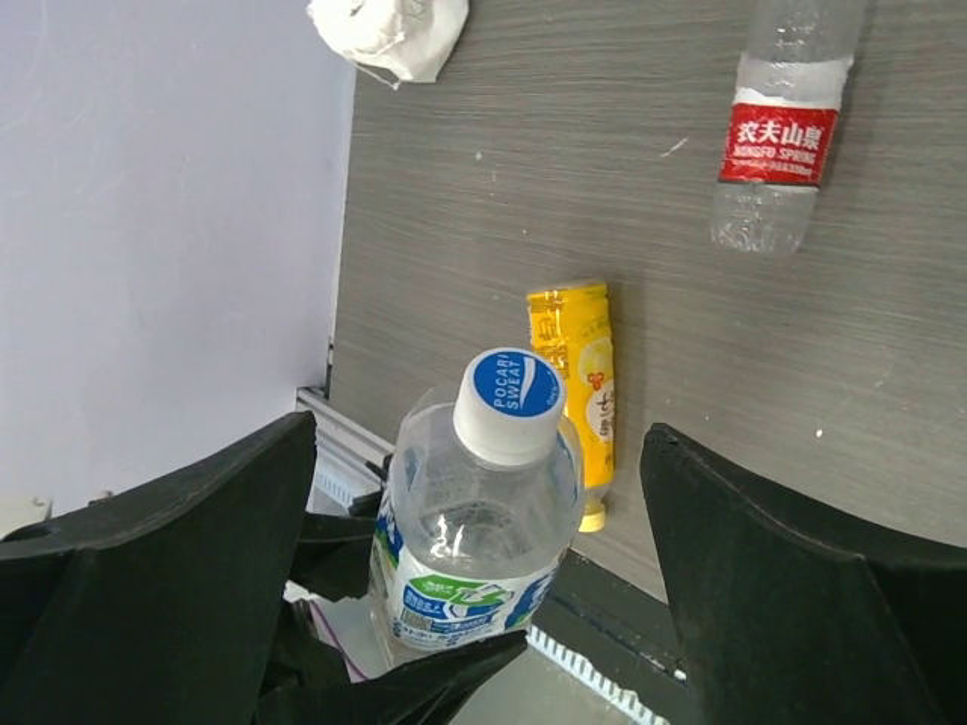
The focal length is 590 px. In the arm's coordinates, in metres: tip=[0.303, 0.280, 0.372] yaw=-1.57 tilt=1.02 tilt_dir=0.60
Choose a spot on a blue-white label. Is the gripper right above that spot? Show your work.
Blue-white label: pixel (519, 384)
Spot straight below the gripper: (507, 426)
Error right in the picture: about -0.004 m
Error up in the picture: about 0.010 m
Picture right, in the arm's axes = (cos(yaw), sin(yaw)) = (cos(-1.57), sin(-1.57)) = (0.001, -1.000)
Picture up, in the arm's axes = (-sin(yaw), cos(yaw)) = (1.000, 0.001)
Move = error right * picture right + error up * picture up = -0.004 * (0.001, -1.000) + 0.010 * (1.000, 0.001) = (0.010, 0.004) m
New position = tip + move = (0.303, 0.280) + (0.010, 0.004) = (0.313, 0.284) m
Distance to move = sqrt(0.010^2 + 0.004^2) = 0.011 m
Lined up (within 0.02 m)? 0.011 < 0.02, so yes
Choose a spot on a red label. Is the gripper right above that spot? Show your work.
Red label: pixel (777, 144)
Spot straight below the gripper: (507, 426)
Error right in the picture: about -0.019 m (measured in the arm's xy plane; from this camera angle, the point appears right of the landing spot)
Error up in the picture: about 0.133 m
Picture right, in the arm's axes = (cos(yaw), sin(yaw)) = (cos(-1.57), sin(-1.57)) = (0.001, -1.000)
Picture up, in the arm's axes = (-sin(yaw), cos(yaw)) = (1.000, 0.001)
Move = error right * picture right + error up * picture up = -0.019 * (0.001, -1.000) + 0.133 * (1.000, 0.001) = (0.133, 0.019) m
New position = tip + move = (0.303, 0.280) + (0.133, 0.019) = (0.436, 0.299) m
Distance to move = sqrt(0.133^2 + 0.019^2) = 0.134 m
Lined up (within 0.02 m)? 0.134 >= 0.02, so no
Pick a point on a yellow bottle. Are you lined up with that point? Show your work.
Yellow bottle: pixel (568, 313)
Spot straight below the gripper: (507, 426)
Error right in the picture: about -0.170 m (measured in the arm's xy plane; from this camera angle, the point appears right of the landing spot)
Error up in the picture: about 0.027 m
Picture right, in the arm's axes = (cos(yaw), sin(yaw)) = (cos(-1.57), sin(-1.57)) = (0.001, -1.000)
Picture up, in the arm's axes = (-sin(yaw), cos(yaw)) = (1.000, 0.001)
Move = error right * picture right + error up * picture up = -0.170 * (0.001, -1.000) + 0.027 * (1.000, 0.001) = (0.027, 0.170) m
New position = tip + move = (0.303, 0.280) + (0.027, 0.170) = (0.330, 0.450) m
Distance to move = sqrt(0.027^2 + 0.170^2) = 0.172 m
Lined up (within 0.02 m)? 0.172 >= 0.02, so no
